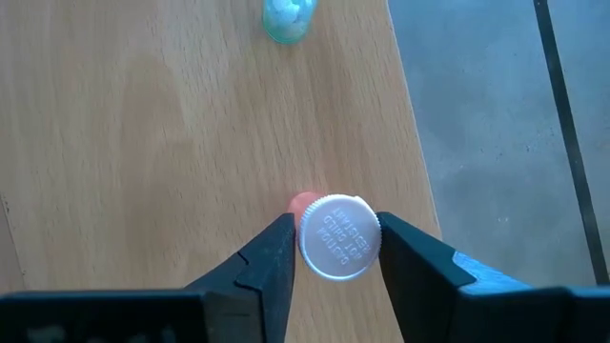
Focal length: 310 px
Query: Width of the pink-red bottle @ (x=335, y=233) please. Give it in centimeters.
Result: For the pink-red bottle @ (x=335, y=233), the width is 2.5 cm.
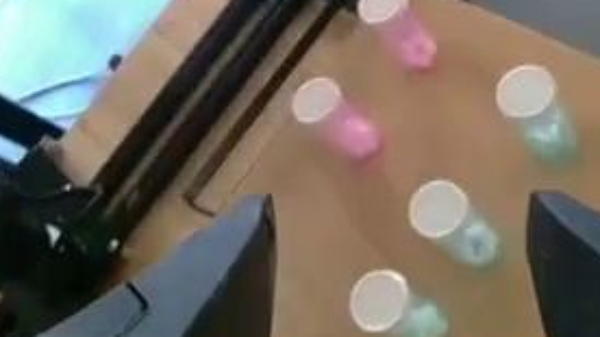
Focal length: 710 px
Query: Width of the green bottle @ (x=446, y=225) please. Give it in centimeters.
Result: For the green bottle @ (x=446, y=225), the width is 2.3 cm.
